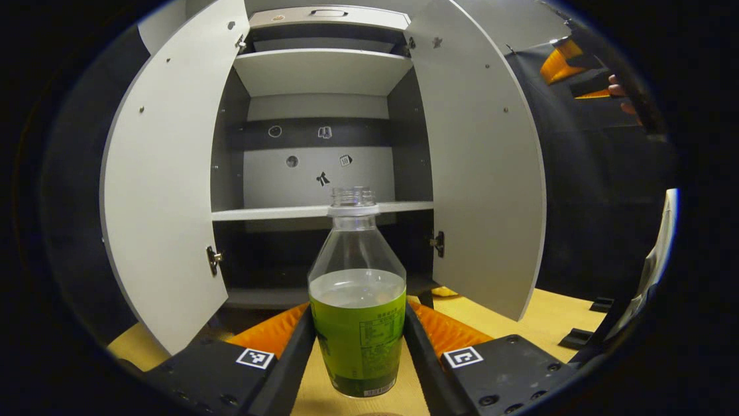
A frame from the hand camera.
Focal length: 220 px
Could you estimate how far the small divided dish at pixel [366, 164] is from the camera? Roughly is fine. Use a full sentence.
I can't answer that: there isn't a small divided dish in the photo.

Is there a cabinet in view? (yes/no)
yes

